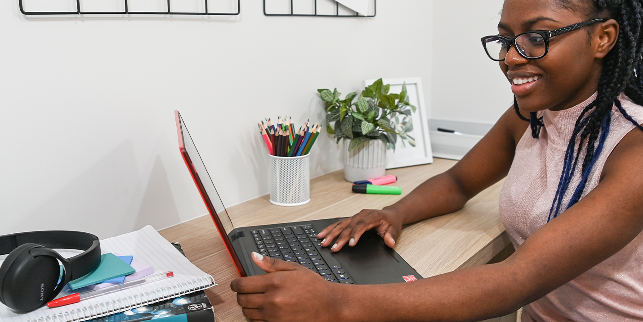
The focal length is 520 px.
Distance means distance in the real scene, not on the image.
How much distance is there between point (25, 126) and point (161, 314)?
42 centimetres

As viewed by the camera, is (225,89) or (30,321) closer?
(30,321)

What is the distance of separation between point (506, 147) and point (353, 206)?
0.35m

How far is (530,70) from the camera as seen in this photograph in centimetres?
84

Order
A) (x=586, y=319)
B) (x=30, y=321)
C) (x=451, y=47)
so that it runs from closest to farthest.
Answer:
(x=30, y=321), (x=586, y=319), (x=451, y=47)

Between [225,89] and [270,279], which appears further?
[225,89]

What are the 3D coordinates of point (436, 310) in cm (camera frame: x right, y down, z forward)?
(15, 19, 69)

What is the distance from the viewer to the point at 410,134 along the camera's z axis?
58.8 inches

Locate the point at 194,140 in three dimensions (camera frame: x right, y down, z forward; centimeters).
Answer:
(-26, -4, 108)

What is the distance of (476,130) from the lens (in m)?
1.65

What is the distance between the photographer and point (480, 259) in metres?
0.94

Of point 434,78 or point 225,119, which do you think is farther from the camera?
point 434,78

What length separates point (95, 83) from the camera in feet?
3.00

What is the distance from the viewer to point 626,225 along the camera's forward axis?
728 millimetres

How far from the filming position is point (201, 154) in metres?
1.09

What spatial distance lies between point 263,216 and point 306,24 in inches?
19.4

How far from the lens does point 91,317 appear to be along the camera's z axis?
636 millimetres

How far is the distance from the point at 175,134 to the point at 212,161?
0.10 metres

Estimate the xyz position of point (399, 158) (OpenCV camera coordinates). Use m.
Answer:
(0.22, -0.01, 1.47)

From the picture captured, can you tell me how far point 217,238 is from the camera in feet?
3.34

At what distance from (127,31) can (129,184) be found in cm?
28

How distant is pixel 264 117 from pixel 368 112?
265 mm

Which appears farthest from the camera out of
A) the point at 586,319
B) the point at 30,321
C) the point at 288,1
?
the point at 288,1
